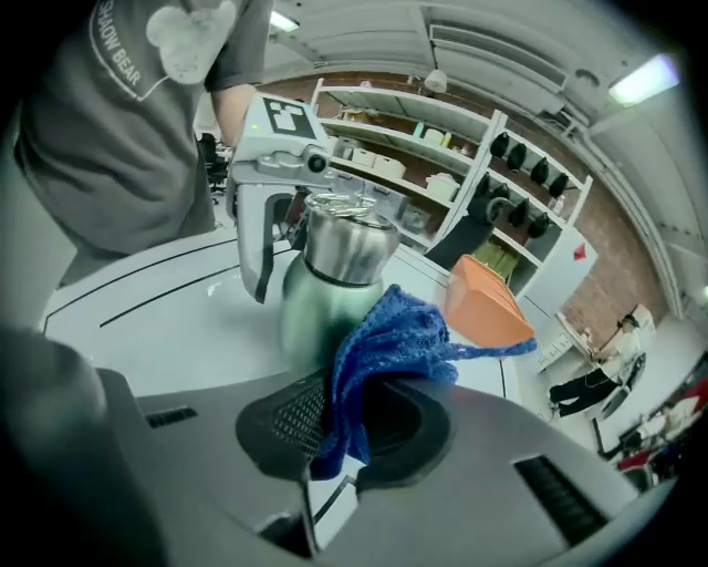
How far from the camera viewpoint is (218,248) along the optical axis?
0.752 feet

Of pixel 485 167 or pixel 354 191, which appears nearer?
pixel 485 167

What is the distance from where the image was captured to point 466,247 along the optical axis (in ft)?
2.325

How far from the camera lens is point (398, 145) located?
5.420ft

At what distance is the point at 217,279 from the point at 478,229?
3.187 feet

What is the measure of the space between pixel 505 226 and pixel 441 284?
1.906 metres

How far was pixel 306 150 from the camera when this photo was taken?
0.427ft

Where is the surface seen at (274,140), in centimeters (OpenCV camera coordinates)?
(-6.5, -11.8, 10.7)

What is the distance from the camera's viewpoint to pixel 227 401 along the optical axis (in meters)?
0.099

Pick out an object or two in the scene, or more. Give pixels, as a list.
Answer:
- cloth [387, 343]
- container [331, 277]

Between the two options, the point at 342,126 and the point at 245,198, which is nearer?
the point at 245,198

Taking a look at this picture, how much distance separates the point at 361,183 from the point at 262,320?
1.861 meters

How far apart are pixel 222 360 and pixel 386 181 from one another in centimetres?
227.8

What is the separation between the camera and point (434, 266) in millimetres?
484

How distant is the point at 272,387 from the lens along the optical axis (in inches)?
4.85

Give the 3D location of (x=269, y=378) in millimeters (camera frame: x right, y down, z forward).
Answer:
(-74, 85, 128)

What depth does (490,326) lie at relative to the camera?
22.3 cm

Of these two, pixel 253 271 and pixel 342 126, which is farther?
pixel 342 126
